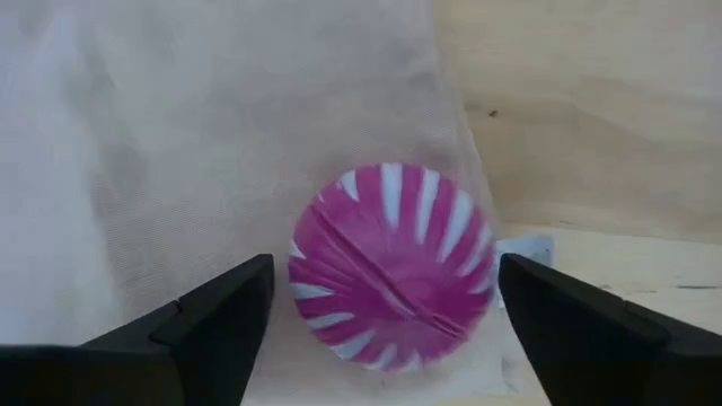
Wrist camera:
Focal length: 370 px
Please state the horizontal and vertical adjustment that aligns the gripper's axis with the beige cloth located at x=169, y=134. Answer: 2.7 inches to the left, 1.4 inches up
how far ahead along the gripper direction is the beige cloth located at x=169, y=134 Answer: Around 0.7 inches
